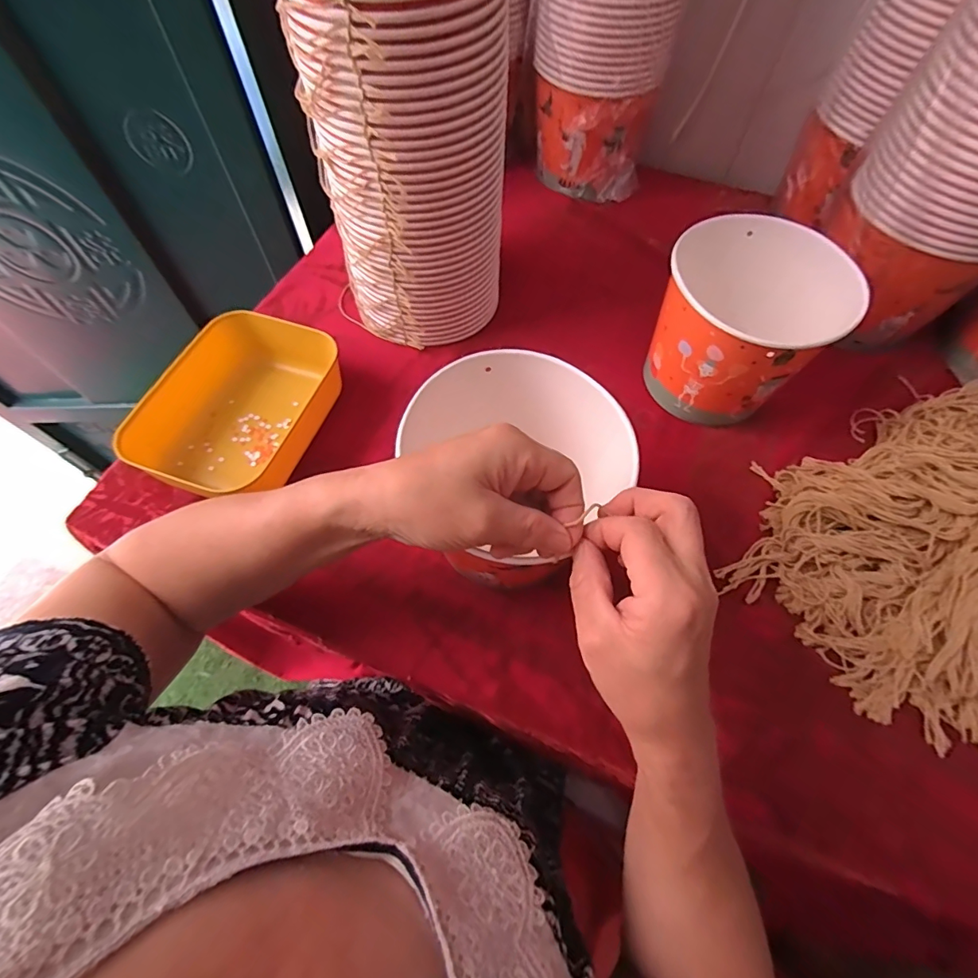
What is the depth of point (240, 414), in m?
0.420
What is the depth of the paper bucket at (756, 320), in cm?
45.6
